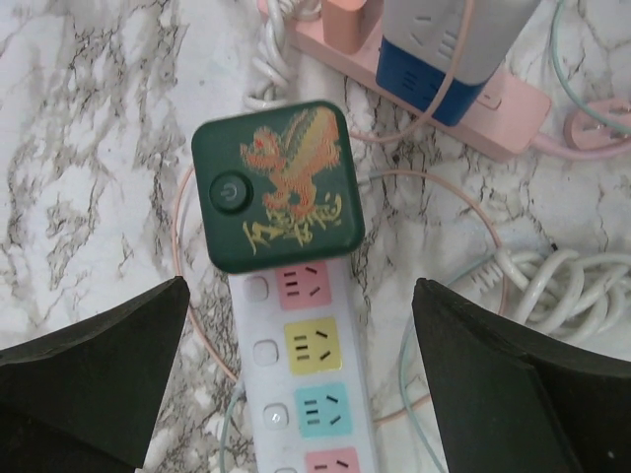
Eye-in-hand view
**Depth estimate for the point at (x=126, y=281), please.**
Approximately 29.6 cm.

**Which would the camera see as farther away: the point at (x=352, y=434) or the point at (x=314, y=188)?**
Looks like the point at (x=352, y=434).

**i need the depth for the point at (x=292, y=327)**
24.9 cm.

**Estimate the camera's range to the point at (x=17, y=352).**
It's 8.0 cm away.

